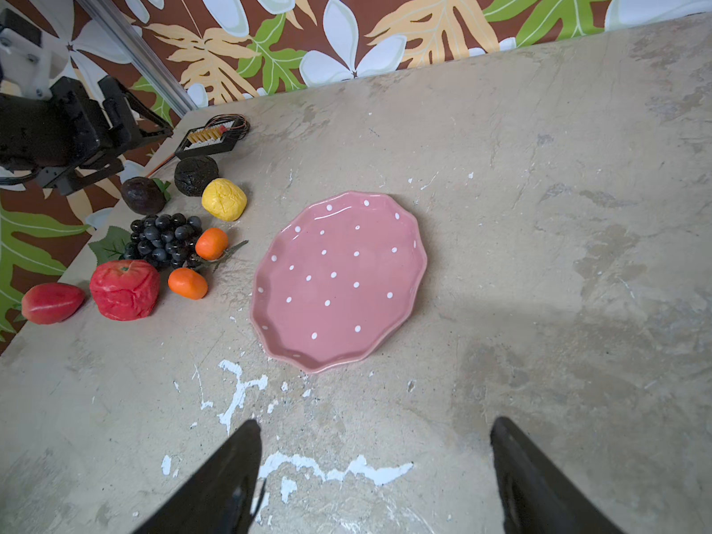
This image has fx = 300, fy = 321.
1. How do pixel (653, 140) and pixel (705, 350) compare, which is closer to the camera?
pixel (705, 350)
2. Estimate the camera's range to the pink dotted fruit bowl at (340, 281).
31.9 centimetres
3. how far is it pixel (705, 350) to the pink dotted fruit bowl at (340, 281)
28.6 centimetres
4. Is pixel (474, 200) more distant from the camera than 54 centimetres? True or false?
false
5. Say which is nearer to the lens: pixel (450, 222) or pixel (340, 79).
pixel (450, 222)
